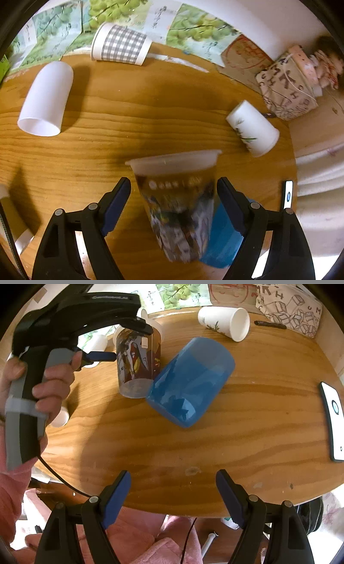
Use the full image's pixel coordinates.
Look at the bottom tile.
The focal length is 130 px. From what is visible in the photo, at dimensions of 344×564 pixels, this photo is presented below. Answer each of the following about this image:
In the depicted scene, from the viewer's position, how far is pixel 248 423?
0.15m

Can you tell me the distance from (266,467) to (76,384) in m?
0.44

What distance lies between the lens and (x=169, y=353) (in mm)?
208

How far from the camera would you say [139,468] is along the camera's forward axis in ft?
0.55

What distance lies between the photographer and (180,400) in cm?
12.6

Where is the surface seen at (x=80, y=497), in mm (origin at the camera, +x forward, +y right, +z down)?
(1029, -977, 641)

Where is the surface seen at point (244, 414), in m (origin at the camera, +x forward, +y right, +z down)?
(0.150, 0.090, -0.027)

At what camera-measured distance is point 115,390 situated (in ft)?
0.70

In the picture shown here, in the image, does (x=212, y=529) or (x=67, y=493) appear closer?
(x=212, y=529)

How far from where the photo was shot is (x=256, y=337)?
17.6 cm

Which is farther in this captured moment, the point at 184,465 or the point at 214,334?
the point at 214,334

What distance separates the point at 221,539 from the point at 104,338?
118.4cm

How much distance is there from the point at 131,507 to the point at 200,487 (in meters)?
0.10

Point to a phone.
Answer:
(333, 422)

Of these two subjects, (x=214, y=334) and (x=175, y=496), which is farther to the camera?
(x=214, y=334)

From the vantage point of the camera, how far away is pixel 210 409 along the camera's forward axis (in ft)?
0.54

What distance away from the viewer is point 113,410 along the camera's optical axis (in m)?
0.20

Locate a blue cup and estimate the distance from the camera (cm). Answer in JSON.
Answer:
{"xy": [189, 381], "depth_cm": 12.5}

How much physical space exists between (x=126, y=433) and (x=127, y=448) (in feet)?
0.07
